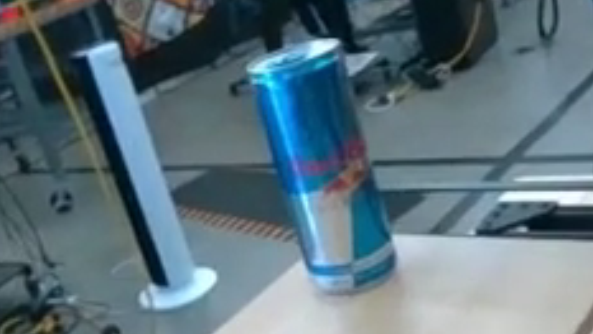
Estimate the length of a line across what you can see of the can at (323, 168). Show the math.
Actual size ≈ 4.8 cm
Edge pixels: (281, 181), (366, 156)
Apparent size = sqrt((366 - 281)^2 + (181 - 156)^2) = 89 px
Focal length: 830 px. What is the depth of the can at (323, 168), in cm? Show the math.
Distance = focal length * actual size / apparent size = 830 * 4.8 / 89 = 44.8 cm
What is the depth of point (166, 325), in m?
2.772
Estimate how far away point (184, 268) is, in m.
2.937
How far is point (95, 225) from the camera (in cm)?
385.0
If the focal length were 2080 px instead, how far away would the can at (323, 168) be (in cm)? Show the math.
Distance = focal length * actual size / apparent size = 2080 * 4.8 / 89 = 112.2 cm
